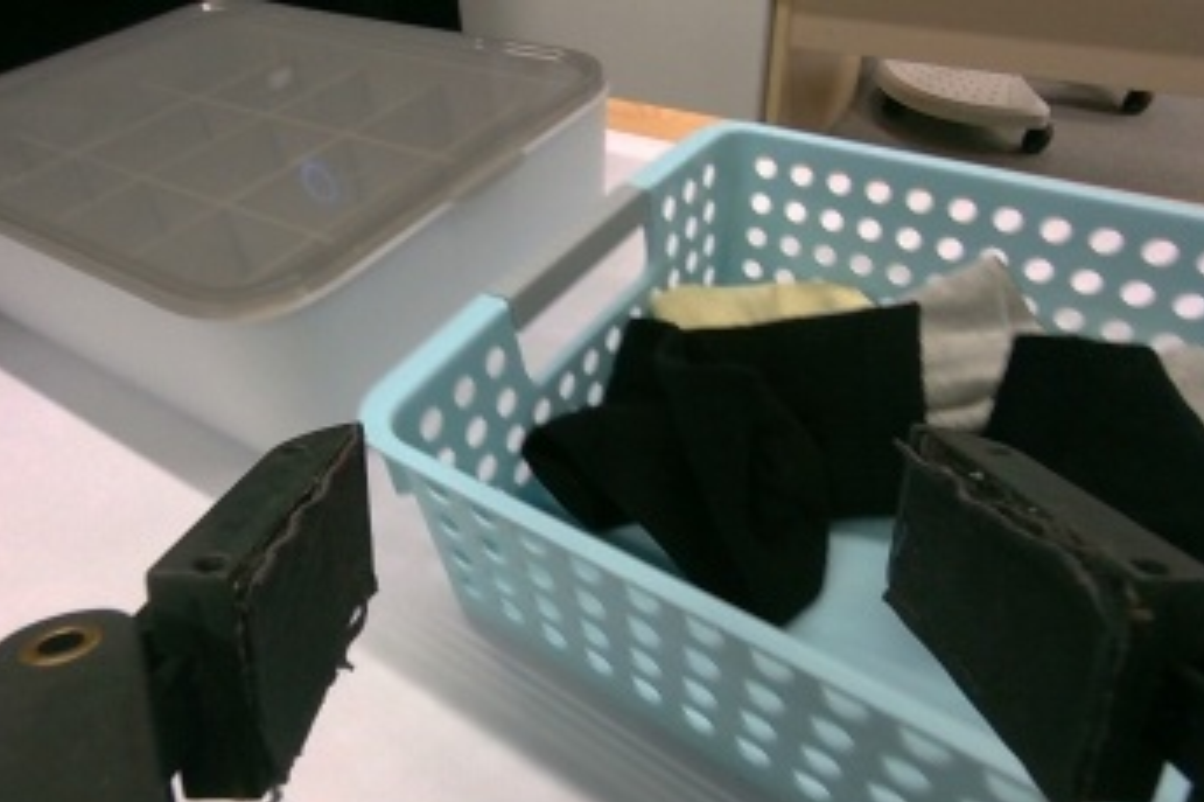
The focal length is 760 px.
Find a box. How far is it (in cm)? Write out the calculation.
Pixel: (229, 225)
Opposite edges: (0, 309), (602, 91)
Span in the image = √((602 - 0)² + (309 - 91)²) = 640 px
Actual span ≈ 29.9 cm
Depth = focal length × actual span / span in the image = 760 × 29.9 / 640 = 35.5 cm
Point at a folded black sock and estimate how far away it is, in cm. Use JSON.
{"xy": [736, 464], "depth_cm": 22.4}
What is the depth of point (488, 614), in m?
0.232
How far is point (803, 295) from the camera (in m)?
0.314
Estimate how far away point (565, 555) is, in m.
0.172
